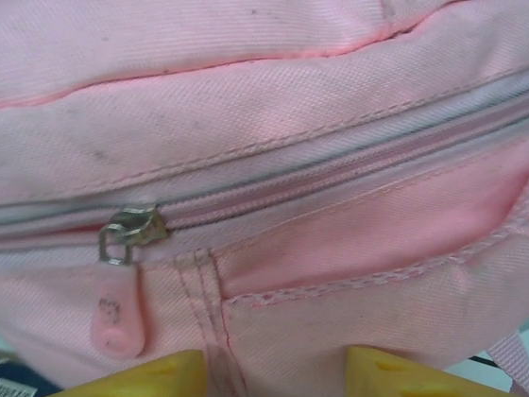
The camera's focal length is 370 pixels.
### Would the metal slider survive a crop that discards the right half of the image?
yes

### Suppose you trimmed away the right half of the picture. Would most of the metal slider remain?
yes

